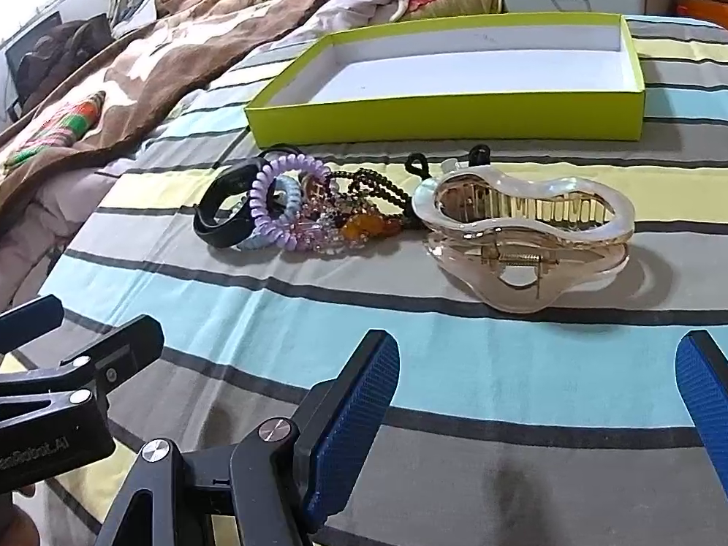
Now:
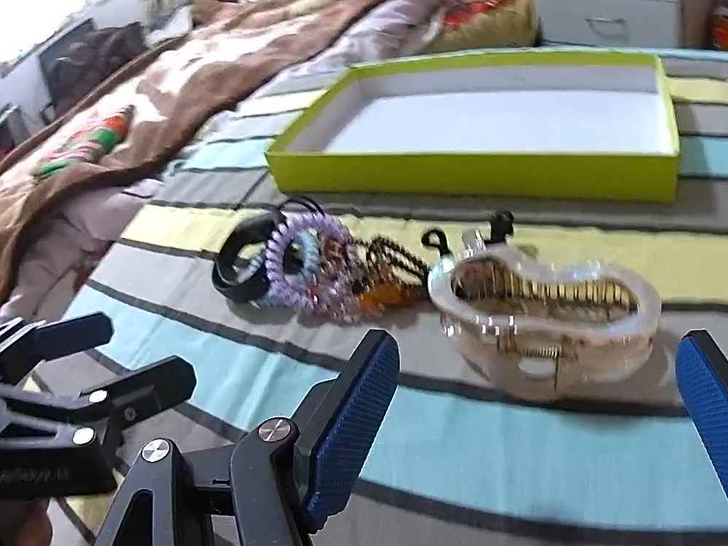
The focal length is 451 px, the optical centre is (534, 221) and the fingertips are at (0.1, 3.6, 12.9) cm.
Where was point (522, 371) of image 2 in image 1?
[505, 281]
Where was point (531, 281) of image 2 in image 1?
[510, 197]
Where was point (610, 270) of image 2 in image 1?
[585, 184]
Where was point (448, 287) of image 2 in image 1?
[431, 204]
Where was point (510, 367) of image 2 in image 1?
[493, 278]
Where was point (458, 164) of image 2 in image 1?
[434, 107]
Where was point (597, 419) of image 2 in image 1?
[579, 328]
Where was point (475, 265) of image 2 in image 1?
[456, 185]
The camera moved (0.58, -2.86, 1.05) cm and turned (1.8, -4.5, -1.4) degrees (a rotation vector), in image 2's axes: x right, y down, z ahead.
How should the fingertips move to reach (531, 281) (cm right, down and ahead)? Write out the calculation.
Match in image 1: (510, 197)
Lens distortion: small
Without the rotation = (510, 197) rotated by (-1.8, 4.5, 1.4) degrees = (546, 211)
Parallax in y = 211 − 281 = -70 px
Pixels from centre = 211 − 221 = -10 px
Depth = (focal length × move down − pixels from centre × move ahead) ÷ parallax = (451 × (-2.86) − (-10) × 1.05) ÷ (-70) = (-1289.86 − (-10.5)) ÷ (-70) = -1279.36 ÷ (-70) = 18.3 cm
Right of the camera = (x − centre x) × depth ÷ focal length = (531 − 534) × 18.3 ÷ 451 = -0.1 cm
Down from the camera = (y − centre y) × depth ÷ focal length = (281 − 221) × 18.3 ÷ 451 = 2.4 cm
From the fingertips = (right, down, depth) − fingertips = (-0.1, 2.4, 18.3) − (0.1, 3.6, 12.9) = (-0.2, -1.2, 5.4) cm
Would closing now pinch that exact spot? no
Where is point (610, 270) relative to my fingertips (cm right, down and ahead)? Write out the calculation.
Match in image 1: (585, 184)
Lens distortion: small
Without the rotation = (585, 184) rotated by (-1.8, 4.5, 1.4) degrees = (622, 200)
Parallax in y = 200 − 270 = -70 px
Pixels from centre = 200 − 221 = -21 px
Depth = (focal length × move down − pixels from centre × move ahead) ÷ parallax = (451 × (-2.86) − (-21) × 1.05) ÷ (-70) = (-1289.86 − (-22.05)) ÷ (-70) = -1267.81 ÷ (-70) = 18.1 cm
Right of the camera = (x − centre x) × depth ÷ focal length = (610 − 534) × 18.1 ÷ 451 = 3.1 cm
Down from the camera = (y − centre y) × depth ÷ focal length = (270 − 221) × 18.1 ÷ 451 = 2.0 cm
From the fingertips = (right, down, depth) − fingertips = (3.1, 2.0, 18.1) − (0.1, 3.6, 12.9) = (3.0, -1.6, 5.2) cm
Would closing now pinch that exact spot? no
